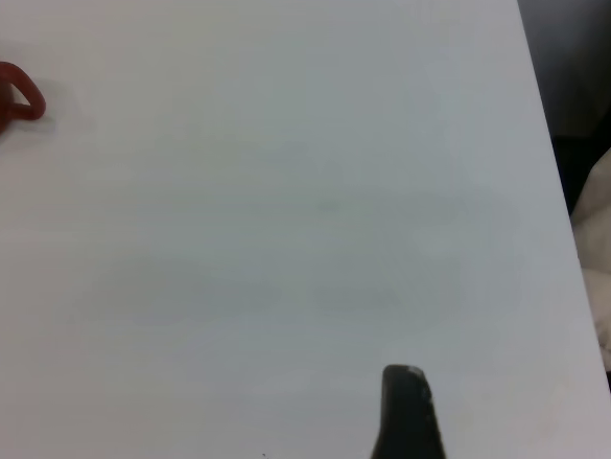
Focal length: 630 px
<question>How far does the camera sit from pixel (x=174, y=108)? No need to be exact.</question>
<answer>56 cm</answer>
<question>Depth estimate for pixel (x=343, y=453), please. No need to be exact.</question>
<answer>42 cm</answer>
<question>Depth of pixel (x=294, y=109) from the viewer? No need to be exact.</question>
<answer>57 cm</answer>
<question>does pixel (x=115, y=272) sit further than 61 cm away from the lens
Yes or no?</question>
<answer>No</answer>
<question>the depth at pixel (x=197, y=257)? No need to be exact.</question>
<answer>49 cm</answer>
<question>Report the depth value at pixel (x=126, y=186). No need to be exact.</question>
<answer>52 cm</answer>
